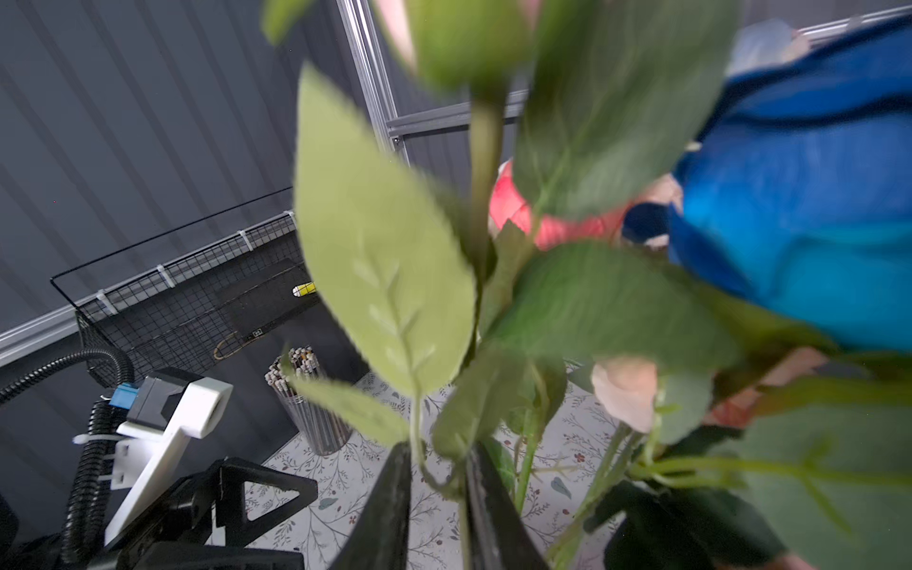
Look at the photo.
**Question:** How much space is there between your fingertips and the blue rose? Report lengths in metres.
**Answer:** From the end effector fingertips to the blue rose it is 0.093 m.

